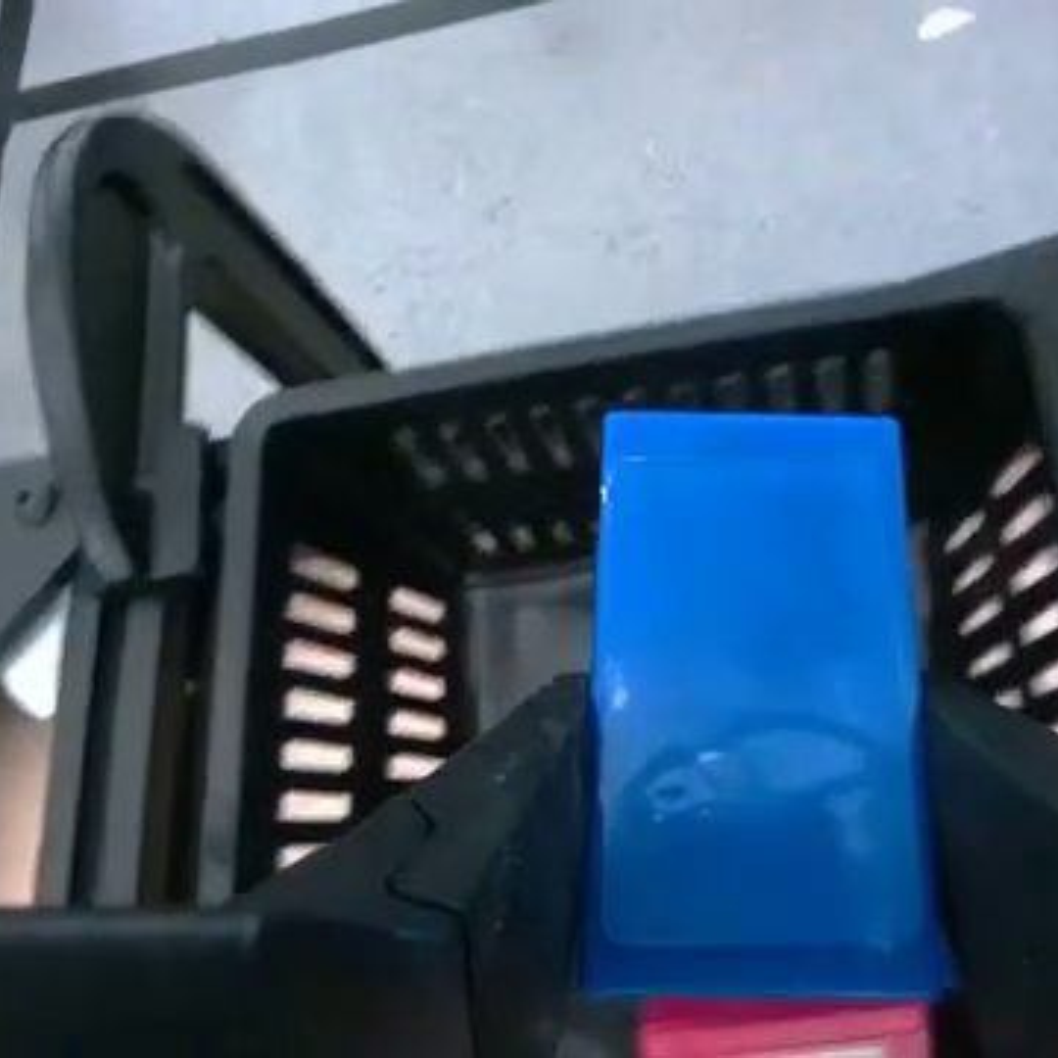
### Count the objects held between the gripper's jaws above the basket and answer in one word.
One

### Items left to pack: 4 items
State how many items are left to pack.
4 items are left.

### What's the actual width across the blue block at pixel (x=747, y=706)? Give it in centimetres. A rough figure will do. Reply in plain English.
The blue block at pixel (x=747, y=706) has a width of 3 cm.

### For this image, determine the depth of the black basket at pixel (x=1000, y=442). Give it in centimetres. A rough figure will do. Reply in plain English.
The camera depth at the black basket at pixel (x=1000, y=442) is 12 cm.

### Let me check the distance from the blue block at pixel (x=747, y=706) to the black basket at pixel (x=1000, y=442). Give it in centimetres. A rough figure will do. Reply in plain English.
Straight-line distance, the blue block at pixel (x=747, y=706) to the black basket at pixel (x=1000, y=442): 5 cm.

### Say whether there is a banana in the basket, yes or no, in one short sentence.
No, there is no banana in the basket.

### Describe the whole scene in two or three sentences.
A dark gripper holds a shiny blue rectangular object over a black plastic basket with slotted sides. A bit of something pinkish-red shows at the bottom edge, and a pale, speckled surface with dark lines lies beyond the basket.

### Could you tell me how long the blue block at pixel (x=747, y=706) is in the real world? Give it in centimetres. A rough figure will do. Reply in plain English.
From one end to the other, the blue block at pixel (x=747, y=706) is roughly 6 cm.

